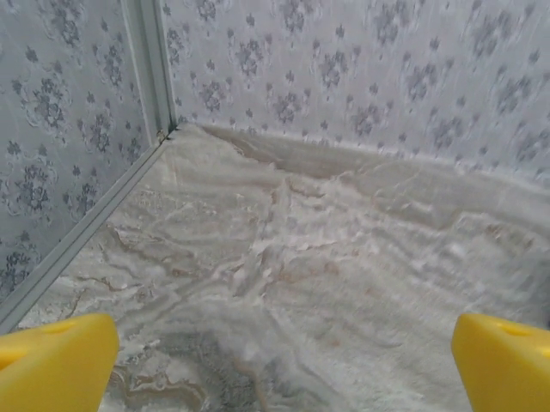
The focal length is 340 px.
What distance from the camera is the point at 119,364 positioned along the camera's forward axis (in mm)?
238

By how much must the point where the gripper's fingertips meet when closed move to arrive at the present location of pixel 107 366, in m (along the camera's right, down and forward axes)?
(-0.047, 0.009, -0.002)

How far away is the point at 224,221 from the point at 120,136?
21.9cm

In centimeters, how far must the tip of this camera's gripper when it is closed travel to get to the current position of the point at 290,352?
17.9

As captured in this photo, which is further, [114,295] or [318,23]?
[318,23]

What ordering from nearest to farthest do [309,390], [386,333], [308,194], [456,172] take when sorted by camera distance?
[309,390]
[386,333]
[308,194]
[456,172]

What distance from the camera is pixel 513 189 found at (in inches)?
17.19

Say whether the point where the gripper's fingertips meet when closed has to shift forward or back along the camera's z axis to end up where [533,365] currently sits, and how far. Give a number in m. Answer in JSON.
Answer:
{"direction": "back", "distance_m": 0.028}

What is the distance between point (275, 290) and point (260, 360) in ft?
0.205

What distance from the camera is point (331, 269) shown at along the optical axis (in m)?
0.317

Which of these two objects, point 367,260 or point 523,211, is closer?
point 367,260

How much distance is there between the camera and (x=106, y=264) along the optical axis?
0.301 metres

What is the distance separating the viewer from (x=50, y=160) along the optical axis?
0.358m

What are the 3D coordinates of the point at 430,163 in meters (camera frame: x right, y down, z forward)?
(0.217, -0.059, 0.464)

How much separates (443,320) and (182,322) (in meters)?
0.218

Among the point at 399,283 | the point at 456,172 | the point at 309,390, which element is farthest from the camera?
the point at 456,172

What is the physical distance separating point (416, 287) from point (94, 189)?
0.380 meters

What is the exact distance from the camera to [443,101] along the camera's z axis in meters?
0.442

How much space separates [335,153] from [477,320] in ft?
1.315

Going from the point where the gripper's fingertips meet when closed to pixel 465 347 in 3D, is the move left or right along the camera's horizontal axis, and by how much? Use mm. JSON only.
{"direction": "right", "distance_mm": 48}

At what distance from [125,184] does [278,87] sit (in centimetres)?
24.3

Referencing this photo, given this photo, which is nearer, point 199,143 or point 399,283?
point 399,283

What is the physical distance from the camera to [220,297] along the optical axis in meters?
0.285

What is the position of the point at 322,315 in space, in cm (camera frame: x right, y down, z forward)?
(4.1, 9.1, 28.0)

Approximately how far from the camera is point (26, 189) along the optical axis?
334 millimetres

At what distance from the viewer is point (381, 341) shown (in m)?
0.267

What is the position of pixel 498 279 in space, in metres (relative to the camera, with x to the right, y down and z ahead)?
(0.218, 0.071, 0.323)
